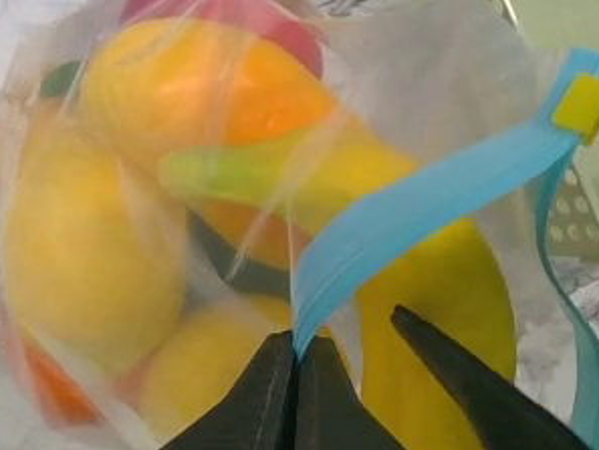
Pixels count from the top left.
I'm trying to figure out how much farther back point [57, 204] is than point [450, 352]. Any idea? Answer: 3.1 inches
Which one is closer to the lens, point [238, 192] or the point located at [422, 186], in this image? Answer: the point located at [422, 186]
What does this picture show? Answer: A clear plastic bag with a blue strip along its opening holds several colourful fruit-like items, with dark gripper fingers reaching in at the bottom.
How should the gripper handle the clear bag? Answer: Hold it gently by the blue strip and avoid pulling hard on the thin plastic.
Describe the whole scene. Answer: A clear bag filled with yellow, orange and red fruit-like items takes up most of the view. A blue strip with a yellow piece at its end runs along the bag's opening, and dark gripper fingers come in from the bottom edge. Part of a pale green object with holes shows at the right.
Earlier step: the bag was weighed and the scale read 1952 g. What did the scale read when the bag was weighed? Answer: The scale read 1952 g.
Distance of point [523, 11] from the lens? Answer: 18.1 inches
